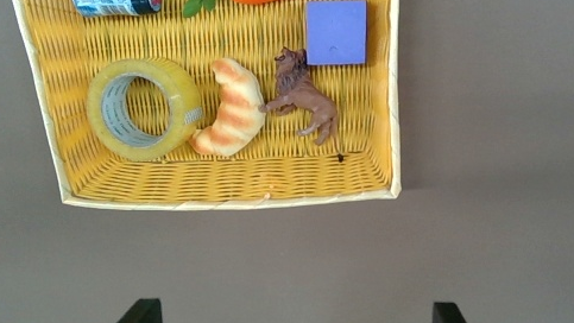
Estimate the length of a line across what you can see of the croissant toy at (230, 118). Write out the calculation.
Physical size: about 10.2 cm
Edges: (220, 154), (245, 69)
Size in pixels = sqrt((245 - 220)^2 + (154 - 69)^2) = 89 px
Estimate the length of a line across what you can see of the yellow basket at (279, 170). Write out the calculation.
Physical size: about 38.3 cm
Edges: (35, 81), (396, 52)
Size in pixels = sqrt((396 - 35)^2 + (81 - 52)^2) = 362 px
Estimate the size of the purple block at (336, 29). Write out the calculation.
Physical size: about 6.2 cm
Edges: (336, 1), (336, 64)
Size in pixels = 64 - 1 = 63 px
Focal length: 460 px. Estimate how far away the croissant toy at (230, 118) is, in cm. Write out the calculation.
Depth = focal length * physical size / size in pixels = 460 * 10.2 / 89 = 52.7 cm
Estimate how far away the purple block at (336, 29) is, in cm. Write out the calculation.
Depth = focal length * physical size / size in pixels = 460 * 6.2 / 63 = 45.3 cm
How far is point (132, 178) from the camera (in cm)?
55.8
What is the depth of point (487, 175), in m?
0.562
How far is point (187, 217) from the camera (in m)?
0.594
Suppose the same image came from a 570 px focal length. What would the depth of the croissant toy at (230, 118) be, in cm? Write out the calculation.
Depth = focal length * physical size / size in pixels = 570 * 10.2 / 89 = 65.3 cm
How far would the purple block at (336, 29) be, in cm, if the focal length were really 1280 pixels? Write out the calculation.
Depth = focal length * physical size / size in pixels = 1280 * 6.2 / 63 = 126.0 cm
